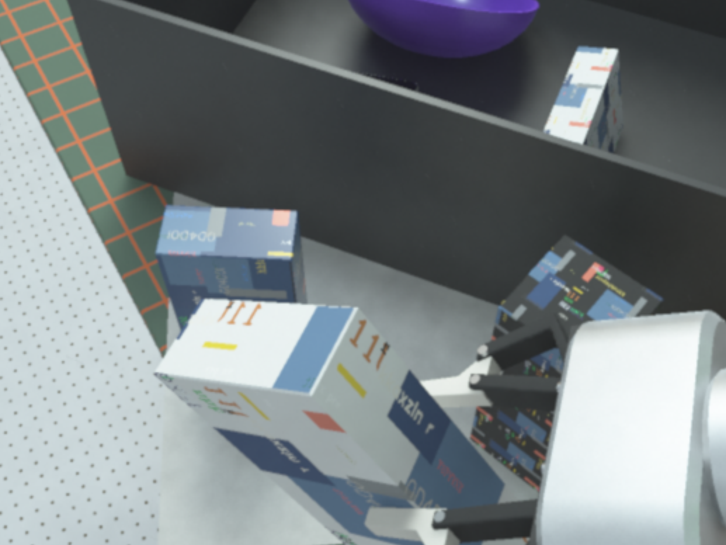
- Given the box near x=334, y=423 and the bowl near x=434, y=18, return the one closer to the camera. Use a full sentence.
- Between the box near x=334, y=423 and the bowl near x=434, y=18, the one more in the foreground is the box.
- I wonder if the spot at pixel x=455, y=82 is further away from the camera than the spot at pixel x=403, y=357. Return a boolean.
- true
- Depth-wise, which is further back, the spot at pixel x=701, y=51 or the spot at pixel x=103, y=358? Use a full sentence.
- Seen from the camera, of the spot at pixel x=701, y=51 and the spot at pixel x=103, y=358 the further one is the spot at pixel x=103, y=358.
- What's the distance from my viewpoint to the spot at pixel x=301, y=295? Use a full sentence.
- The spot at pixel x=301, y=295 lies at roughly 692 millimeters from the camera.
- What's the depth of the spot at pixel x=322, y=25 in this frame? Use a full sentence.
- The depth at the spot at pixel x=322, y=25 is 986 millimeters.
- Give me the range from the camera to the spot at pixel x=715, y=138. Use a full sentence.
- The distance between the lens and the spot at pixel x=715, y=138 is 904 millimeters.
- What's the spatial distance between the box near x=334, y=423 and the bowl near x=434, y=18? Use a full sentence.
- The box near x=334, y=423 and the bowl near x=434, y=18 sit about 568 millimeters from each other.
